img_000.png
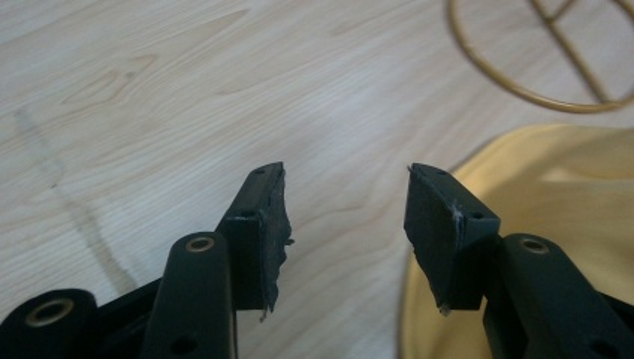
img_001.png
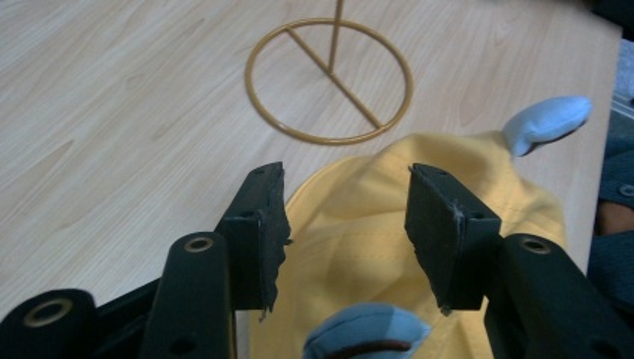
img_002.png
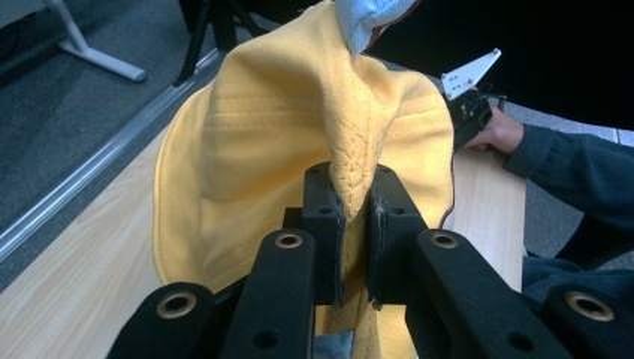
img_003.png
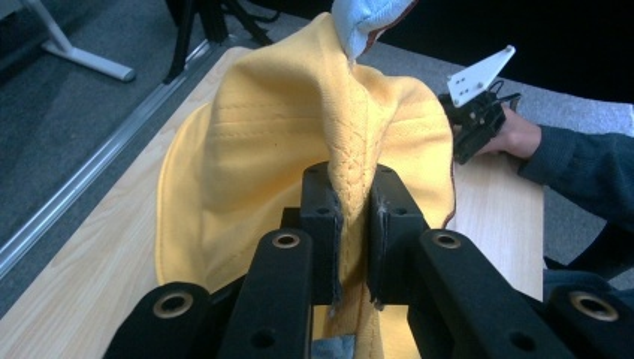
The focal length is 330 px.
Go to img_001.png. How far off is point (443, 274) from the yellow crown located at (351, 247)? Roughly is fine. 3 in
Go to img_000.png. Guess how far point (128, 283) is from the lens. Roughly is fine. 6 in
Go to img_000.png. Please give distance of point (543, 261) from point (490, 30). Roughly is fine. 9 in
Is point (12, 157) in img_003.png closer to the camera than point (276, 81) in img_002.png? no
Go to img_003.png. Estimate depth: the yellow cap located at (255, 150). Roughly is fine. 5 in
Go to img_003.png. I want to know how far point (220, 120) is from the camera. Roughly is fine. 5 in
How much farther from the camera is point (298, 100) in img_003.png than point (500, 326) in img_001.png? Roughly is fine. 2 in
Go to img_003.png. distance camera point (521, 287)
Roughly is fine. 16 in
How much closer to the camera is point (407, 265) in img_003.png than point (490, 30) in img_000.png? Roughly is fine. 6 in
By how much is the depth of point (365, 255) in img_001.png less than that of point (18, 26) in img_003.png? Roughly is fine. 58 in
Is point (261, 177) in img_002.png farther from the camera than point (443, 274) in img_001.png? yes
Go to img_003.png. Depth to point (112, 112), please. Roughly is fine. 54 in
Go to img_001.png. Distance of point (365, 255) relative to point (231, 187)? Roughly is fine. 6 in
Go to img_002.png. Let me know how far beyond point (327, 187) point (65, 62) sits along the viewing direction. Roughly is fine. 59 in
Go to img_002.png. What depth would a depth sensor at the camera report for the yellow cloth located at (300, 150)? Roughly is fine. 5 in
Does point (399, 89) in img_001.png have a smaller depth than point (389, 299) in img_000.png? no
